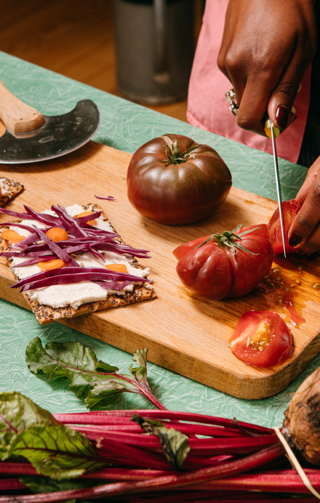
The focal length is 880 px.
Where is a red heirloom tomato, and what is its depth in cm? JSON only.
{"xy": [177, 180], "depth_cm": 78.0}
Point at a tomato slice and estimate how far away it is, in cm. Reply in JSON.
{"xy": [261, 339], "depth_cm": 68.0}
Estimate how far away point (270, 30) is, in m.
0.80
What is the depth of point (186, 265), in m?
0.72
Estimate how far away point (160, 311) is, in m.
0.72
